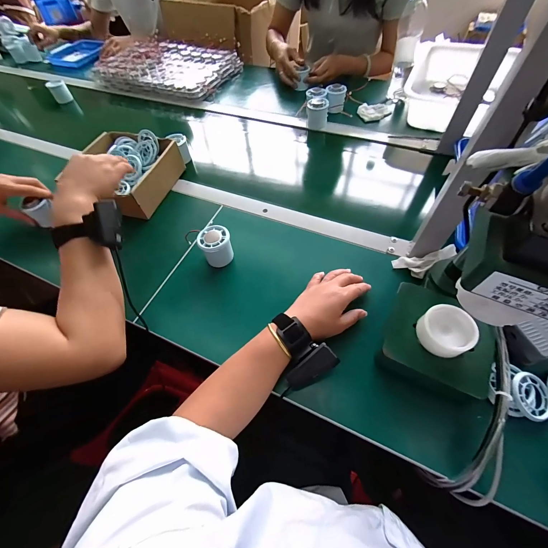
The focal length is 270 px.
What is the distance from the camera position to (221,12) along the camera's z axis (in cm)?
94.7

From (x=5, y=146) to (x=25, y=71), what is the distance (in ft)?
1.902

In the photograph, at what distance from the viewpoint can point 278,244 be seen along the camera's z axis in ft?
1.908

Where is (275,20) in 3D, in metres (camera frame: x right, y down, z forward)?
(0.004, -0.893, 0.940)

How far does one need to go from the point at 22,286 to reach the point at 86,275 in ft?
2.276

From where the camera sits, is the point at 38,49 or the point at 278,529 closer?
the point at 278,529

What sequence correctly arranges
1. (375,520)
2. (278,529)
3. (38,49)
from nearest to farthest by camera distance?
(278,529), (375,520), (38,49)

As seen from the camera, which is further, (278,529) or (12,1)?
(12,1)

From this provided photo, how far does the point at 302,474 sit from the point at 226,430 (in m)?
0.276

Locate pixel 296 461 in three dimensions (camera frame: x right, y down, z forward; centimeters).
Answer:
(4.2, 35.2, 49.9)

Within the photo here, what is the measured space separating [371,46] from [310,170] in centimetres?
43.3

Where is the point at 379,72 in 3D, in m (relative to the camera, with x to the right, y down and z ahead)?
(0.365, -0.698, 0.926)

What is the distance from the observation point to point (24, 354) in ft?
0.999

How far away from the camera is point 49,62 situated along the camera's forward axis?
3.876 ft

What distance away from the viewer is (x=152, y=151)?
0.633 meters

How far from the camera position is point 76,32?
128.5cm

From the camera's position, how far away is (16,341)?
11.94 inches

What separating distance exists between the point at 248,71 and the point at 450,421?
47.86 inches

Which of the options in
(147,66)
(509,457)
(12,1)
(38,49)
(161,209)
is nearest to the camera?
(509,457)

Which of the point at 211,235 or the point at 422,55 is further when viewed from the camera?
the point at 422,55

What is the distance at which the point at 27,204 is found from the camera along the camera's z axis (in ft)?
1.811

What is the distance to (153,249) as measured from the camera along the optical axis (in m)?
0.613

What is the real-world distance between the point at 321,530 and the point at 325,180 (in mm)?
1074
